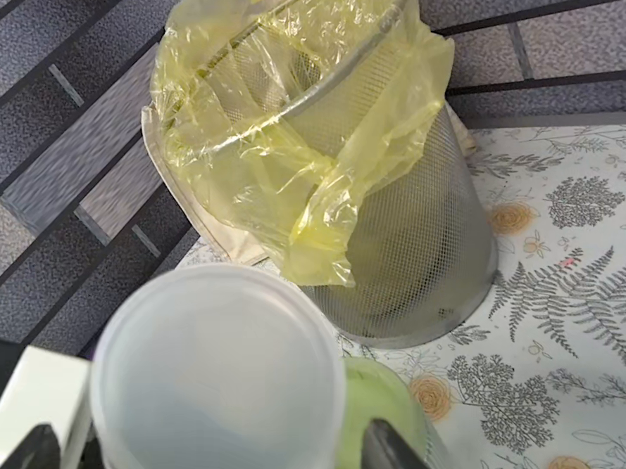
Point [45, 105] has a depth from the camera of 615 millimetres.
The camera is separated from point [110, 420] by 95 millimetres.
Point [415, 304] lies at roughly 458 millimetres from the camera.
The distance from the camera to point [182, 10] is 425 millimetres.
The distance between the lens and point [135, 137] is 729 millimetres.
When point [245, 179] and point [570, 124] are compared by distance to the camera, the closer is point [245, 179].
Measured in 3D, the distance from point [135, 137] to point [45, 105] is 153 millimetres.
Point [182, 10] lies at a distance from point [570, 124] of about 438 millimetres.
